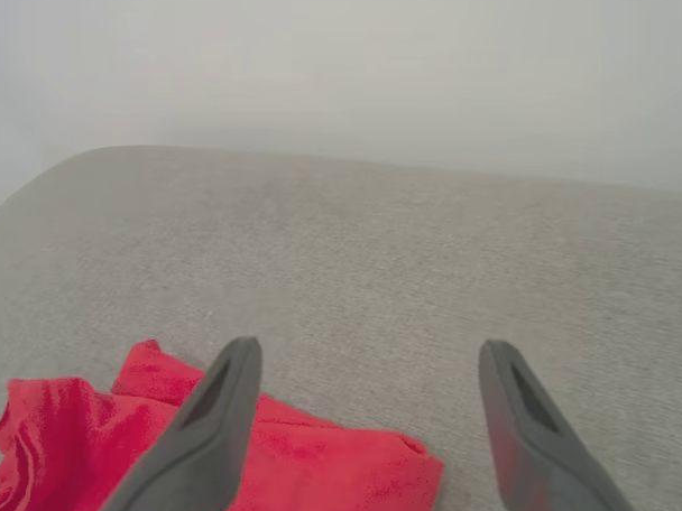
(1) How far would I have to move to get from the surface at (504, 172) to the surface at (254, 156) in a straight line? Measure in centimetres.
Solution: That's roughly 25.8 centimetres.
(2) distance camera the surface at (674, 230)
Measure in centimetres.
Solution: About 33.1 centimetres.
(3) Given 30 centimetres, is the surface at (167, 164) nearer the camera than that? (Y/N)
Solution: N
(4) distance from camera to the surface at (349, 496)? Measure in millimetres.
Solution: Somewhere near 222 millimetres.
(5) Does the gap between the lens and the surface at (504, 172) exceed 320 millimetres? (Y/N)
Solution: Y
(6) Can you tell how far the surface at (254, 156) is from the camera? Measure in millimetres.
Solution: Somewhere near 547 millimetres.
